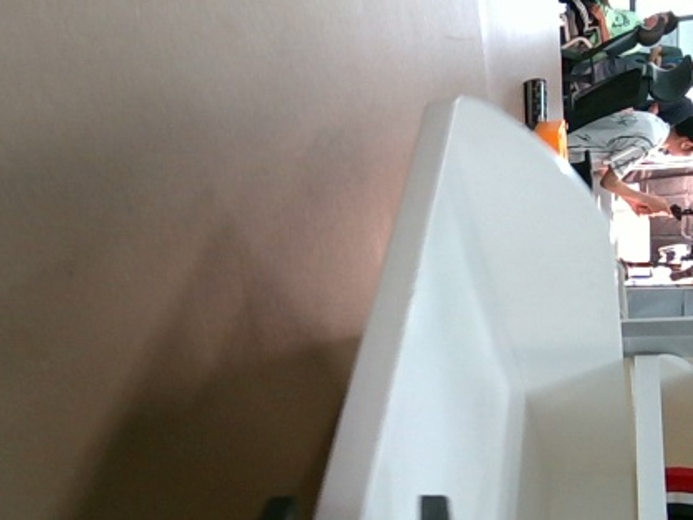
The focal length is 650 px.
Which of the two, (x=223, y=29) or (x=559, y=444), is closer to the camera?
(x=223, y=29)

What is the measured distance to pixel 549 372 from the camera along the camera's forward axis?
0.335m

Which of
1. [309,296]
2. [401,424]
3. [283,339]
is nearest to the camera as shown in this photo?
[401,424]

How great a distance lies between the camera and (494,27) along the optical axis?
731 mm

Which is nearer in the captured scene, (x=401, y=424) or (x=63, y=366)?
(x=63, y=366)

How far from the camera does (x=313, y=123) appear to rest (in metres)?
0.320

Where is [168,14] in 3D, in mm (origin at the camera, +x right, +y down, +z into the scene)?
(-60, -83, 227)

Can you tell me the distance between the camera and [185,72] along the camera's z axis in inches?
9.16

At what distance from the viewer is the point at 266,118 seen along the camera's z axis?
0.923 ft

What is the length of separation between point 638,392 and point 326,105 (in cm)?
21.6

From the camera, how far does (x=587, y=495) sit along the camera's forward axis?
0.344 m

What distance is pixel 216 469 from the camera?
0.789 ft

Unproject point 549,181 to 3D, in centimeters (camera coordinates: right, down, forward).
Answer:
(8.2, -3.2, 25.7)

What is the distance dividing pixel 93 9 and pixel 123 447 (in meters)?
0.130

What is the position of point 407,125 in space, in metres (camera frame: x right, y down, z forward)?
(0.043, -0.093, 0.449)

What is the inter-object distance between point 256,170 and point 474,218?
9.3 cm

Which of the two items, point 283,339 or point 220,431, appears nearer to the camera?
point 220,431

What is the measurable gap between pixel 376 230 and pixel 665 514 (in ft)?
0.713

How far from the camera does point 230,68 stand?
0.847 feet

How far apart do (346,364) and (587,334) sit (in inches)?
5.01

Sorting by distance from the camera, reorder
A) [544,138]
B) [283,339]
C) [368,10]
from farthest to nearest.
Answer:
[544,138], [368,10], [283,339]

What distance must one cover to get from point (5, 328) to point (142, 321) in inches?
1.87

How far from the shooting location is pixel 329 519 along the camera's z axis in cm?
14.0
